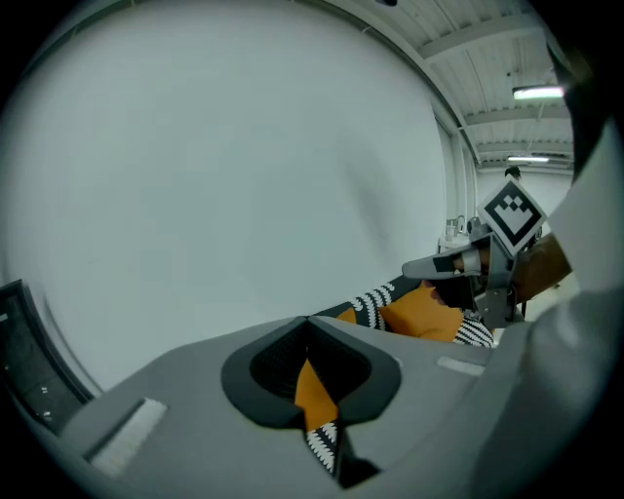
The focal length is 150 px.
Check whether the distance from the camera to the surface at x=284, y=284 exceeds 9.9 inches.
Yes

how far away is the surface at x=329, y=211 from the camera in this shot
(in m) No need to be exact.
0.57 metres

